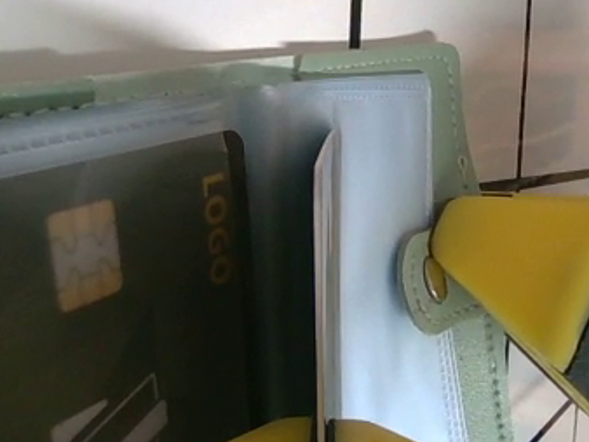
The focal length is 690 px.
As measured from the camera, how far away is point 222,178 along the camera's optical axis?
0.105m

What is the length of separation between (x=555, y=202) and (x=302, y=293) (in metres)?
0.056

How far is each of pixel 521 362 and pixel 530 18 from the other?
0.116m

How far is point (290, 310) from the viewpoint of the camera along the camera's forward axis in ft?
0.386

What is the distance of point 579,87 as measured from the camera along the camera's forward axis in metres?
0.263

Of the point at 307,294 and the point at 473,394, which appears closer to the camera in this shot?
the point at 307,294

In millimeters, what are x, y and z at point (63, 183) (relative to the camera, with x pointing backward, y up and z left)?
(-82, 4, 27)

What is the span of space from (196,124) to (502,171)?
0.430 ft

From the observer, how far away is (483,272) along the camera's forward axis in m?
0.144

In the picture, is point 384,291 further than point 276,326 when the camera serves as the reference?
Yes

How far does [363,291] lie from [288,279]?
26mm

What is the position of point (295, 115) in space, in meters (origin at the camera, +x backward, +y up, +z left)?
(-0.115, 0.018, 0.000)

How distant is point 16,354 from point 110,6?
0.044 meters

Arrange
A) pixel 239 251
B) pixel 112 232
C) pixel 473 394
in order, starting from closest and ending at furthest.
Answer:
pixel 112 232
pixel 239 251
pixel 473 394

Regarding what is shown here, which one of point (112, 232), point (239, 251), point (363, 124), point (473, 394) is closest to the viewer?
point (112, 232)

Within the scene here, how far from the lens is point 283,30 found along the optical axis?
0.380ft

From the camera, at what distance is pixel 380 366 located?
0.144 meters

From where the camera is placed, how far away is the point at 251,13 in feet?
0.359

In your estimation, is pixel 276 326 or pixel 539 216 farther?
pixel 539 216

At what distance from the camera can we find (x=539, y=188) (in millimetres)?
236

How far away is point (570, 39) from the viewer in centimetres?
24.8

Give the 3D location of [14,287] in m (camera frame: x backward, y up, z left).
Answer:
(-0.078, -0.008, 0.031)

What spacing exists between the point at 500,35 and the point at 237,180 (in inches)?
4.67
